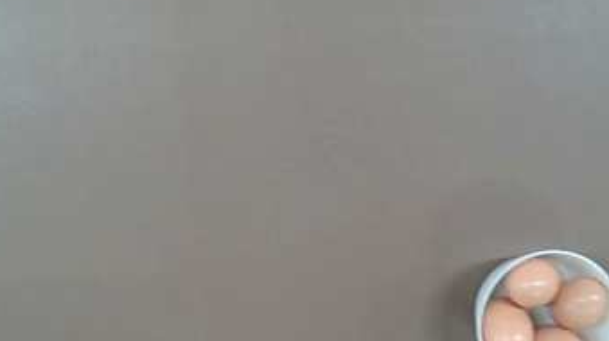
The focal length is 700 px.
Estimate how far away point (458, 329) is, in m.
0.60
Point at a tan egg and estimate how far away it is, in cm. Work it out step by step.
Pixel: (507, 329)
Edges: (484, 332), (532, 332)
Size in pixels = 532 - 484 = 48 px
Physical size: about 3.8 cm
Distance = focal length * physical size / size in pixels = 700 * 3.8 / 48 = 55.4 cm
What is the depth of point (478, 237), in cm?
58.9
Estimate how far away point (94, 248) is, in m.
0.57
